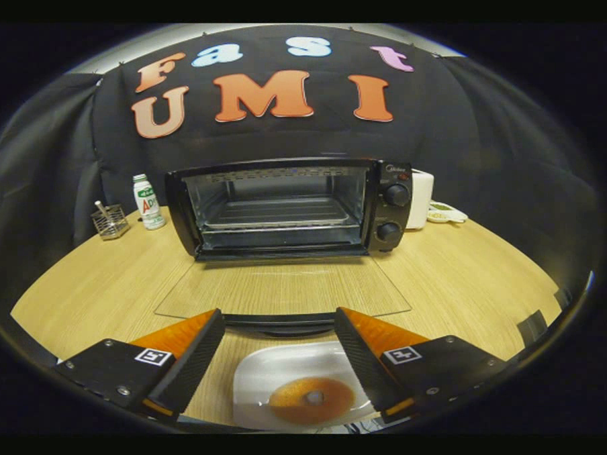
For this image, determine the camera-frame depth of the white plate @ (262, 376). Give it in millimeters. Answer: 150 mm.
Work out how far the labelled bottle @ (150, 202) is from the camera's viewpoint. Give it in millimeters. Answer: 499 mm.
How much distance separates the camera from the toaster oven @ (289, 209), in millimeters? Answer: 425 mm.
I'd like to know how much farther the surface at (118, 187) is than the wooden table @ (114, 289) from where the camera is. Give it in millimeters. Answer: 603 mm.
